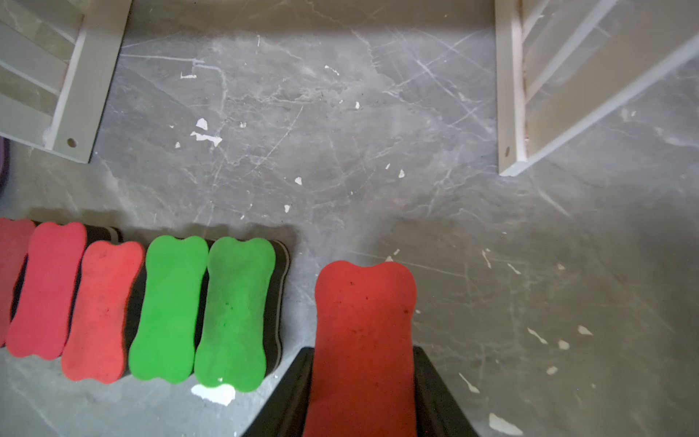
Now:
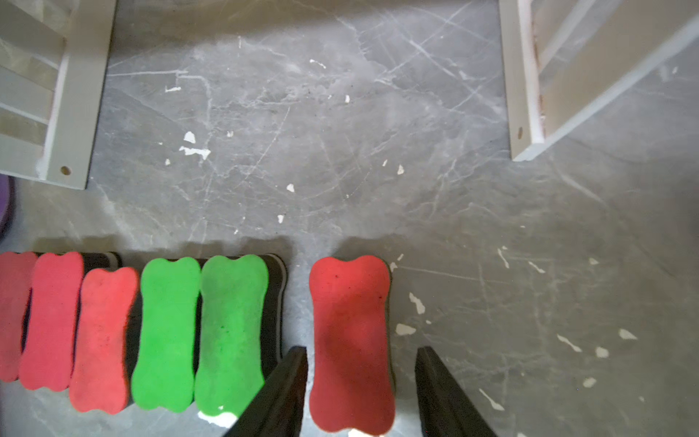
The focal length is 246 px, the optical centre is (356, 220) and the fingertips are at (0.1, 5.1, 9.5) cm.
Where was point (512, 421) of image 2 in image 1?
[485, 403]
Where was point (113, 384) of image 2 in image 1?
[109, 354]
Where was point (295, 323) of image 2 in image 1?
[295, 307]
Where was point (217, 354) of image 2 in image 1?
[220, 328]
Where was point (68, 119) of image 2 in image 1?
[79, 93]
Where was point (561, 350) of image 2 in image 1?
[530, 342]
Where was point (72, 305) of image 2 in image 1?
[72, 275]
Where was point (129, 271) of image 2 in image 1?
[135, 246]
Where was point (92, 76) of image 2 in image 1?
[106, 54]
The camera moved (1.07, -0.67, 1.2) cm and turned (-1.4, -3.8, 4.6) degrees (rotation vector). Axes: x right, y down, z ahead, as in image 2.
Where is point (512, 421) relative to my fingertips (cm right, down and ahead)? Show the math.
In image 1: (485, 403)
Lens distortion: small
Without the rotation = (485, 403) rotated by (1.4, 3.8, -4.6) degrees = (519, 389)
Parallax in y = 389 - 421 = -32 px
Pixels from centre = 389 - 220 = 169 px
Depth = (focal length * move down - pixels from centre * move ahead) / parallax = (246 * (-0.67) - 169 * 1.2) / (-32) = (-164.82 - 202.8) / (-32) = -367.62 / (-32) = 11.5 cm
Right of the camera: about 7.3 cm
Down from the camera: about 8.8 cm
Offset = (right, down, depth) - fingertips = (7.3, 8.8, 11.5) - (0.1, 5.1, 9.5) = (7.2, 3.7, 2.0) cm
Between the fingers? no
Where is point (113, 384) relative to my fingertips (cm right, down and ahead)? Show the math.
In image 1: (109, 354)
Lens distortion: small
Without the rotation = (109, 354) rotated by (1.4, 3.8, -4.6) degrees = (153, 356)
Parallax in x = 153 - 113 = 40 px
Pixels from centre = 153 - 356 = -203 px
Depth = (focal length * move right - pixels from centre * move ahead) / parallax = (246 * 1.07 - (-203) * 1.2) / 40 = (263.22 - (-243.6)) / 40 = 506.82 / 40 = 12.7 cm
Right of the camera: about -12.6 cm
Down from the camera: about 7.9 cm
Offset = (right, down, depth) - fingertips = (-12.6, 7.9, 12.7) - (0.1, 5.1, 9.5) = (-12.7, 2.8, 3.2) cm
Between the fingers? no
